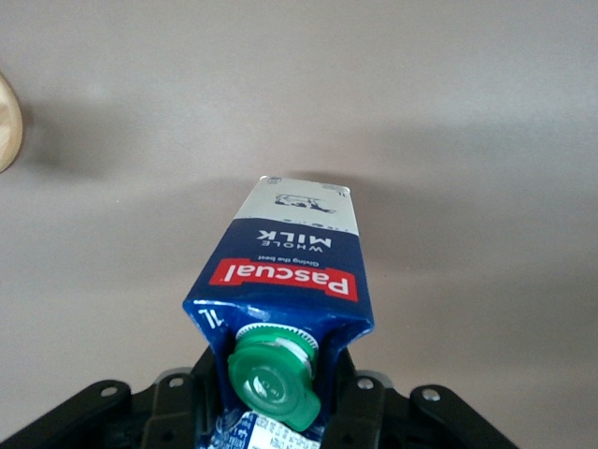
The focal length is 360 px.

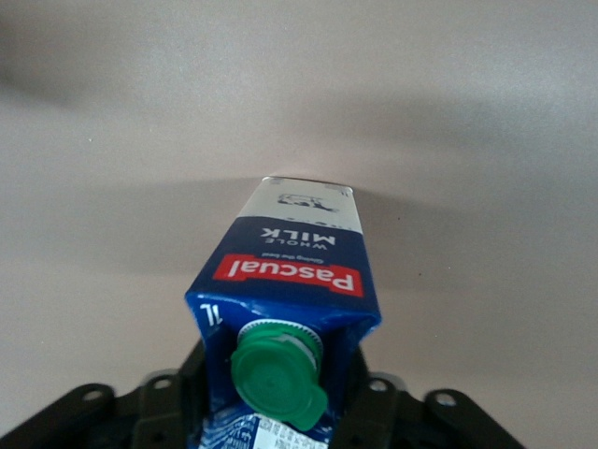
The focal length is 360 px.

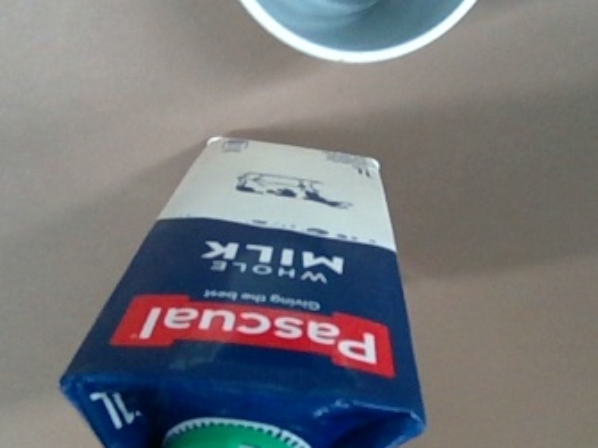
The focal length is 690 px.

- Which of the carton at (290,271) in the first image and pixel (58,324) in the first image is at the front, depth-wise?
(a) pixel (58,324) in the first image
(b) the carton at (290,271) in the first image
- (b)
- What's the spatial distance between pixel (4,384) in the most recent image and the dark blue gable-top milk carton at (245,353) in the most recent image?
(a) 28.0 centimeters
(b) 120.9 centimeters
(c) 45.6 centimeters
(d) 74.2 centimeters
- (a)
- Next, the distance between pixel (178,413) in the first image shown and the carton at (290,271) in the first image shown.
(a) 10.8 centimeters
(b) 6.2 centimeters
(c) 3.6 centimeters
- (b)
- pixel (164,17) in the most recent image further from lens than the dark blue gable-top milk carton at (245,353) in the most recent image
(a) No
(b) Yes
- (b)
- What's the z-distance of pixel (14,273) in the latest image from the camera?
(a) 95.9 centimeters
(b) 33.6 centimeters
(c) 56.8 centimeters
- (b)
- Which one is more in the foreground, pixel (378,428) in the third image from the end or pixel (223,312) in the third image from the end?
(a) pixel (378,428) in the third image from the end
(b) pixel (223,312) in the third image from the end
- (a)
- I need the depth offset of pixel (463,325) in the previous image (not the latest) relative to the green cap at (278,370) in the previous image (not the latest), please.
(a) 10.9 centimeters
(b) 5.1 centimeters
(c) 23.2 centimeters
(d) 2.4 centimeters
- (c)
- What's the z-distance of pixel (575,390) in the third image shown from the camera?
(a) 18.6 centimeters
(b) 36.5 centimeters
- (b)
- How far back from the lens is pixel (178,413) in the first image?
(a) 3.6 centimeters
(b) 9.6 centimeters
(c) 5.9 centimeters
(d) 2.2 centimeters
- (b)
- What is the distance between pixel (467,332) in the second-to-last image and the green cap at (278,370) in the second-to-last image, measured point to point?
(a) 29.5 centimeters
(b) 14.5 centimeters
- (a)
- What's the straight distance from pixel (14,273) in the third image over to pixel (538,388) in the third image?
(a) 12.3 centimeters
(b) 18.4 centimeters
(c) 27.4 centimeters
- (c)
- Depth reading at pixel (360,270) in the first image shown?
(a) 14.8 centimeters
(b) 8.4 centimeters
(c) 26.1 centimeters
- (a)
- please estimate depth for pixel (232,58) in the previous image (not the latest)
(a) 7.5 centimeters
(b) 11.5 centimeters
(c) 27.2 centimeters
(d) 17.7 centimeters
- (c)
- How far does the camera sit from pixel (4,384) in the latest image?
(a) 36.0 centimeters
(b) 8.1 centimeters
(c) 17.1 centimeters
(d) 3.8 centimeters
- (a)
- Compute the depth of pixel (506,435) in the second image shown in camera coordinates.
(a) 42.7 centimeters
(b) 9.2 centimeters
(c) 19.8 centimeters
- (b)
